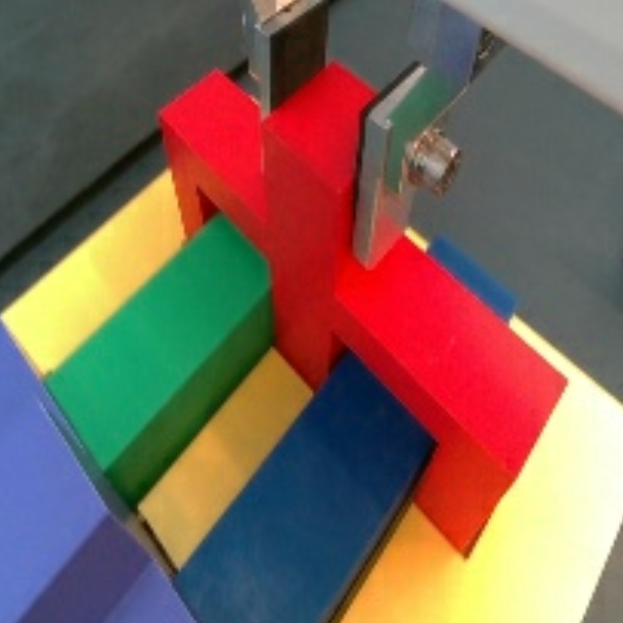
In camera coordinates, the spot at <474, 305> has a depth of 15 cm.
From the viewpoint of this photo, the spot at <455, 372> is 14 cm away.
The extra depth of the spot at <69, 29> over the spot at <400, 526> is 12 cm.
The nearer to the camera, of the spot at <197, 176> and the spot at <84, 237>, is the spot at <197, 176>.
From where the picture was taken, the spot at <185, 452> is about 18 cm away.
The distance separating the spot at <185, 452> and the spot at <197, 176> is roughly 8 cm.
The spot at <400, 526> lies at a distance from the spot at <474, 305> of about 7 cm.
